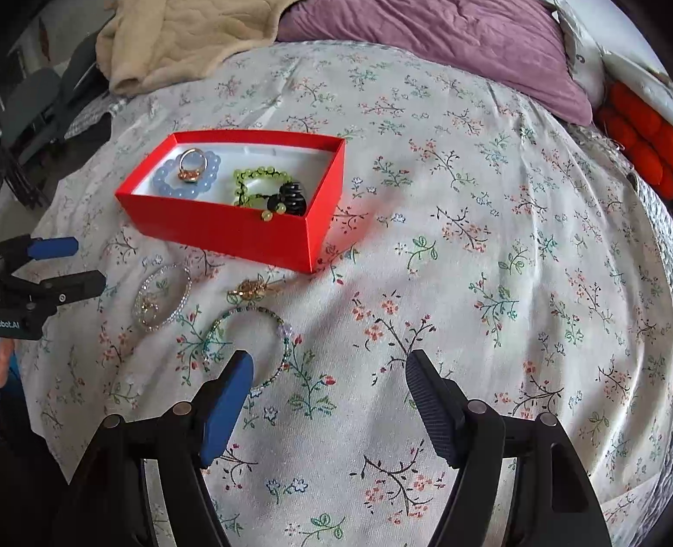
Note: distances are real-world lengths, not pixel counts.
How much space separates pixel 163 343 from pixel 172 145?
0.633 ft

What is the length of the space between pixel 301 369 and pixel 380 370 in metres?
0.05

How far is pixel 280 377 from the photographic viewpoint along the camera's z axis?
15.2 cm

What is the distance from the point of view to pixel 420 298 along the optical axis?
0.17 metres

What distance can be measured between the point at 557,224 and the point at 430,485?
274 millimetres

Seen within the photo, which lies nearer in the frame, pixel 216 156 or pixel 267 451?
pixel 267 451

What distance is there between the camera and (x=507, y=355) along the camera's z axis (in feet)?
0.50

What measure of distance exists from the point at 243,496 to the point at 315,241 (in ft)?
0.56

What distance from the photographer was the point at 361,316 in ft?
0.55

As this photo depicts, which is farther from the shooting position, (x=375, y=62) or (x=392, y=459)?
(x=375, y=62)

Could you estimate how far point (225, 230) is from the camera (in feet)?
0.55

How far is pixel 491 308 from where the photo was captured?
169 millimetres

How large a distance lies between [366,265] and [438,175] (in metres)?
0.14

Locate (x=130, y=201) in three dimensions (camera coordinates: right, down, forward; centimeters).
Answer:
(-17.0, -6.2, 16.5)

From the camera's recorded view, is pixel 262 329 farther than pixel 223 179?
No

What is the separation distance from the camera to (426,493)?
0.11m

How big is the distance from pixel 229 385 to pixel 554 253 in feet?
0.92

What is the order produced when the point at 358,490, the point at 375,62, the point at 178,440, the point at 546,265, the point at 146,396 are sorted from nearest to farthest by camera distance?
the point at 178,440 → the point at 358,490 → the point at 146,396 → the point at 546,265 → the point at 375,62

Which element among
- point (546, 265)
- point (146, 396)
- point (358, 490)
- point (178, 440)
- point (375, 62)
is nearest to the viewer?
point (178, 440)

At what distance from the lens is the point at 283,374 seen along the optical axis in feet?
0.50

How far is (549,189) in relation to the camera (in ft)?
0.77

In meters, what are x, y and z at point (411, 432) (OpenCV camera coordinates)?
(0.044, 0.092, 0.130)

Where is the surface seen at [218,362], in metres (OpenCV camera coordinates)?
(-0.078, 0.058, 0.156)
